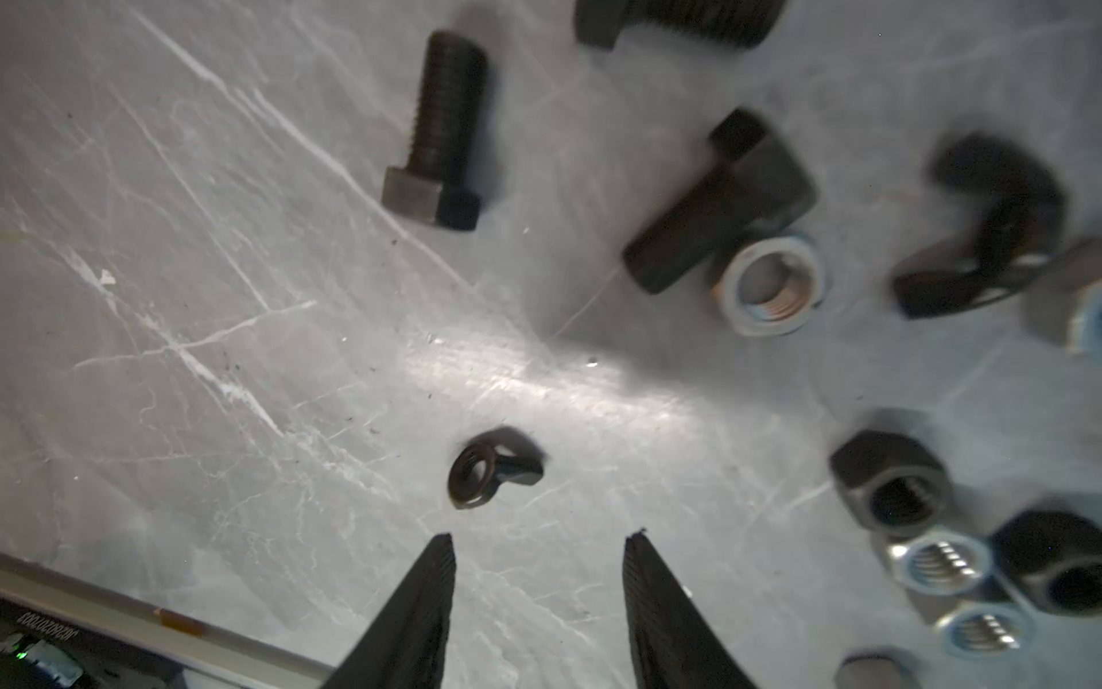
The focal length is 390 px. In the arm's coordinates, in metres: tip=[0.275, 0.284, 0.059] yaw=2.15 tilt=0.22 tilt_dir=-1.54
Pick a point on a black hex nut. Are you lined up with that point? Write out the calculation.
Black hex nut: pixel (889, 477)
Going straight down, the gripper lands at: (567, 447)
Gap right in the picture ≈ 0.089 m
Gap up in the picture ≈ 0.012 m, ignoring height (the point only appears below the landing spot because of the viewpoint)
Picture right, in the arm's axes = (cos(yaw), sin(yaw)) = (cos(2.15), sin(2.15)) = (-0.547, 0.837)
Picture up, in the arm's axes = (-sin(yaw), cos(yaw)) = (-0.837, -0.547)
Move = gap right · picture right + gap up · picture up = 0.089 · (-0.547, 0.837) + 0.012 · (-0.837, -0.547) = (-0.059, 0.068) m
Target = tip + move = (0.275, 0.284) + (-0.059, 0.068) = (0.216, 0.352) m
Distance to move = √((-0.059)² + 0.068²) = 0.090 m
Lined up (within 0.02 m)? 0.090 ≥ 0.02, so no
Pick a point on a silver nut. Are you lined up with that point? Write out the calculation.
Silver nut: pixel (981, 625)
Going straight down, the gripper lands at: (567, 447)
Gap right in the picture ≈ 0.131 m
Gap up in the picture ≈ -0.038 m
Picture right, in the arm's axes = (cos(yaw), sin(yaw)) = (cos(2.15), sin(2.15)) = (-0.547, 0.837)
Picture up, in the arm's axes = (-sin(yaw), cos(yaw)) = (-0.837, -0.547)
Move = gap right · picture right + gap up · picture up = 0.131 · (-0.547, 0.837) + (-0.038) · (-0.837, -0.547) = (-0.040, 0.130) m
Target = tip + move = (0.275, 0.284) + (-0.040, 0.130) = (0.235, 0.414) m
Distance to move = √((-0.040)² + 0.130²) = 0.136 m
Lined up (within 0.02 m)? 0.136 ≥ 0.02, so no
